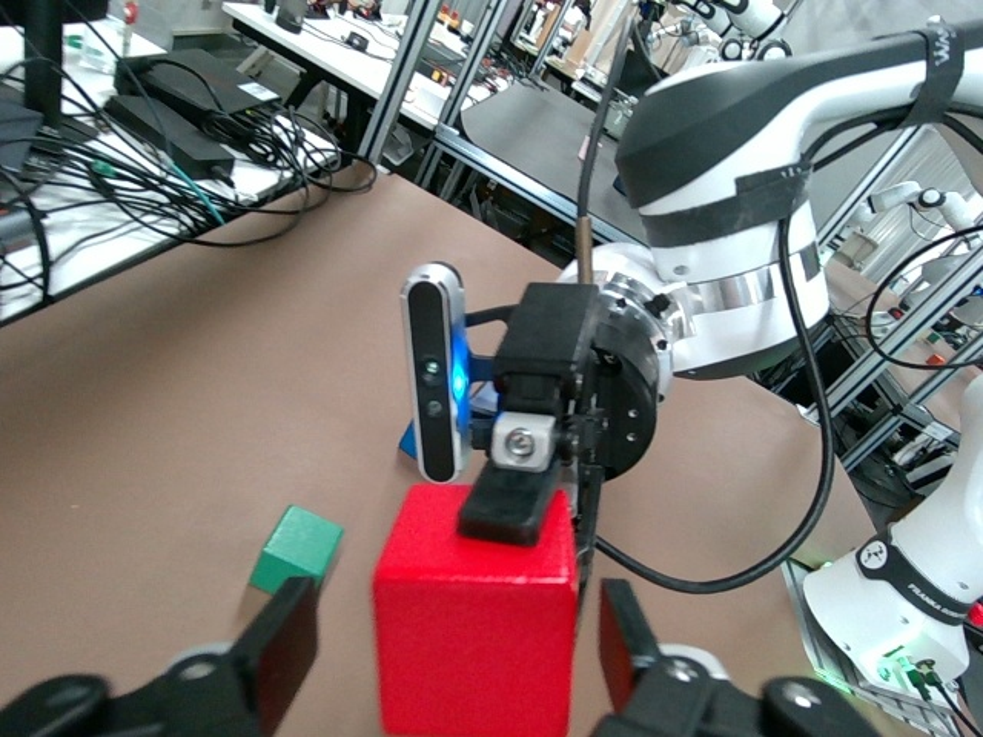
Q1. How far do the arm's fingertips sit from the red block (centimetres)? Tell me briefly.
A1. Approximately 0.7 centimetres.

